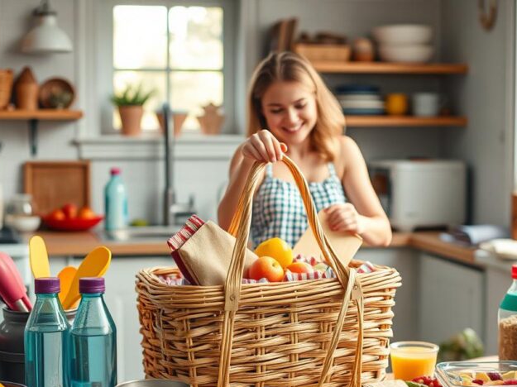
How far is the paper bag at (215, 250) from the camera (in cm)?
149.9
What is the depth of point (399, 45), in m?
4.098
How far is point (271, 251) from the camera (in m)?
1.656
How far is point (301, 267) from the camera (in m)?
1.602
